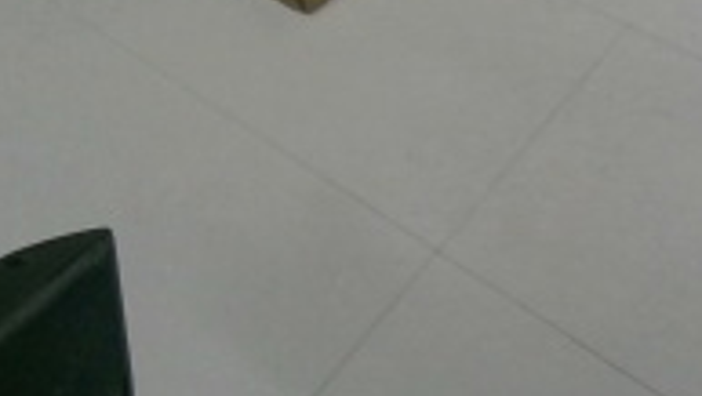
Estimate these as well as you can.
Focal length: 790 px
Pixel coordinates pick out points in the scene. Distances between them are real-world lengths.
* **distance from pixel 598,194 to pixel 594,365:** 47 millimeters.
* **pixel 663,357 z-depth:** 176 millimeters.
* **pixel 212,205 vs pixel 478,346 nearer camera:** Pixel 478,346.
